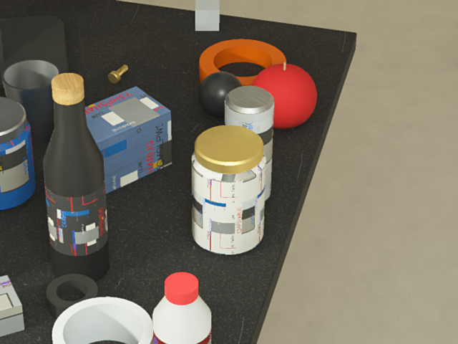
Prompt: Is the ball located at (x=216, y=92) farther from the camera than the surface at (x=245, y=172)?
Response: Yes

Prompt: Of the surface at (x=366, y=270) and the bolt located at (x=117, y=74), which one is farther from the camera?
Response: The surface at (x=366, y=270)

Prompt: Quick one: depth of the cup located at (x=33, y=94), in centimeters?
Response: 149cm

Prompt: Which sits in front relative to the camera, the surface at (x=215, y=64) or the surface at (x=159, y=290)?
Response: The surface at (x=159, y=290)

